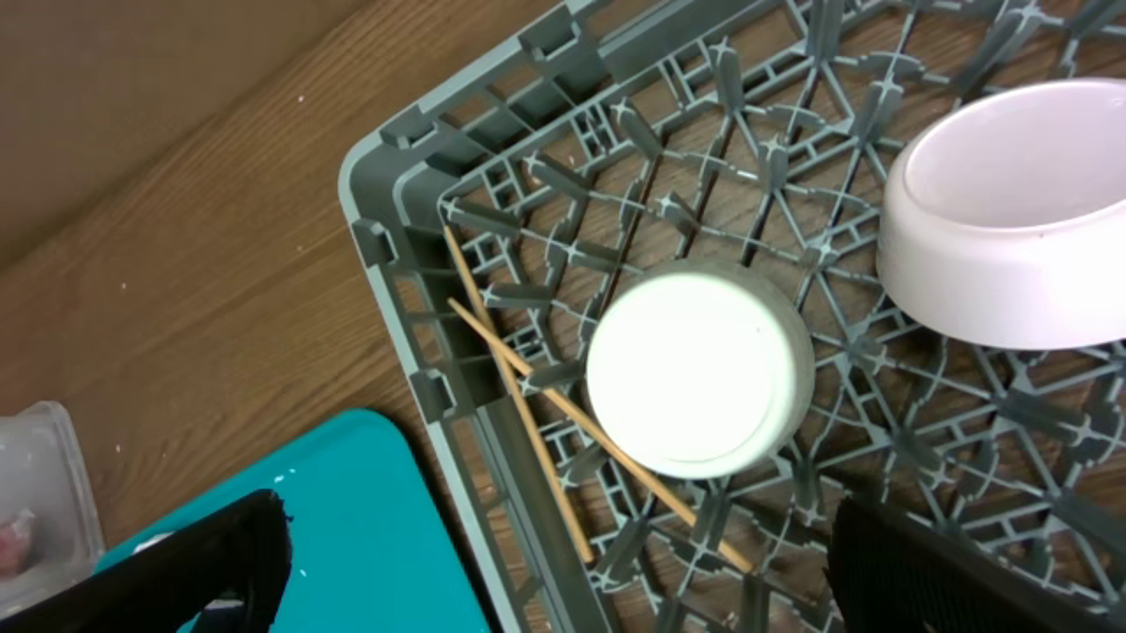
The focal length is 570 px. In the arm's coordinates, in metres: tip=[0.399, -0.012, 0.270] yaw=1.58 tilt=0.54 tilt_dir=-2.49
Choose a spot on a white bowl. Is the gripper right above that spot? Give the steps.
White bowl: at (1003, 222)
Where the gripper would land: (691, 389)
Error right in the image ≈ 0.115 m
Error up in the image ≈ 0.069 m
Image right, in the arm's axes = (cos(yaw), sin(yaw)) = (cos(1.58), sin(1.58)) = (-0.009, 1.000)
Image up, in the arm's axes = (-sin(yaw), cos(yaw)) = (-1.000, -0.009)
Move = error right * image right + error up * image up = 0.115 * (-0.009, 1.000) + 0.069 * (-1.000, -0.009) = (-0.070, 0.114) m
New position = tip + move = (0.399, -0.012) + (-0.070, 0.114) = (0.329, 0.102) m
Length of the move = sqrt((-0.070)^2 + 0.114^2) = 0.134 m
Lined up (within 0.02 m)? 0.134 >= 0.02, so no
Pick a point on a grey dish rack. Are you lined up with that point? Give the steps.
Grey dish rack: at (674, 129)
Where the gripper would land: (691, 389)
Error right in the image ≈ -0.022 m
Error up in the image ≈ 0.151 m
Image right, in the arm's axes = (cos(yaw), sin(yaw)) = (cos(1.58), sin(1.58)) = (-0.009, 1.000)
Image up, in the arm's axes = (-sin(yaw), cos(yaw)) = (-1.000, -0.009)
Move = error right * image right + error up * image up = -0.022 * (-0.009, 1.000) + 0.151 * (-1.000, -0.009) = (-0.151, -0.023) m
New position = tip + move = (0.399, -0.012) + (-0.151, -0.023) = (0.248, -0.035) m
Length of the move = sqrt((-0.151)^2 + (-0.023)^2) = 0.153 m
Lined up (within 0.02 m)? 0.153 >= 0.02, so no
